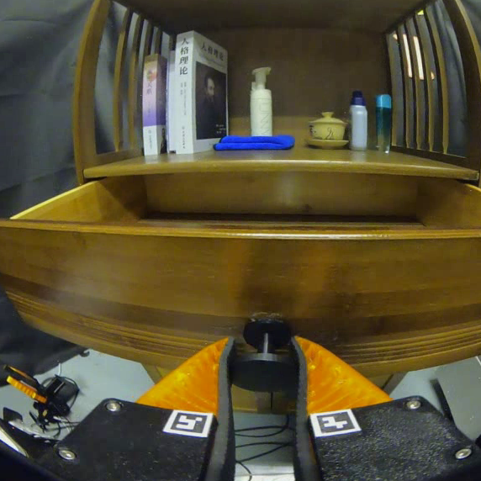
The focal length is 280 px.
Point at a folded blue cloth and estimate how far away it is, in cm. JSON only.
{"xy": [255, 142], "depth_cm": 47.6}
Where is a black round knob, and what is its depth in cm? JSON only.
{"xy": [265, 363], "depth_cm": 11.5}
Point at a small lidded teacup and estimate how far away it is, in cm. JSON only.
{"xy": [327, 129], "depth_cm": 47.8}
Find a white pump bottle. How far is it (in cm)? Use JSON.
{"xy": [261, 103], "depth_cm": 48.6}
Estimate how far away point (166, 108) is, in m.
0.44
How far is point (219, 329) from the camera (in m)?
0.16
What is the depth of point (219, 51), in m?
0.46
